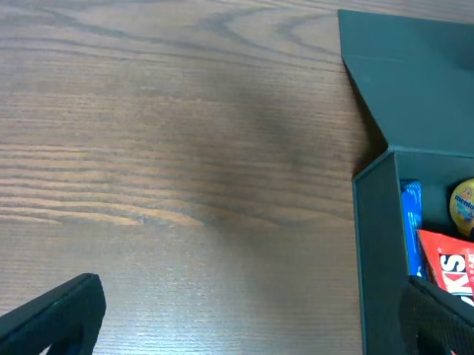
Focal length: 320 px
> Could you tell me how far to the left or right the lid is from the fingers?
Right: 8 in
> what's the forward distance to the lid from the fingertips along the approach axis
10 in
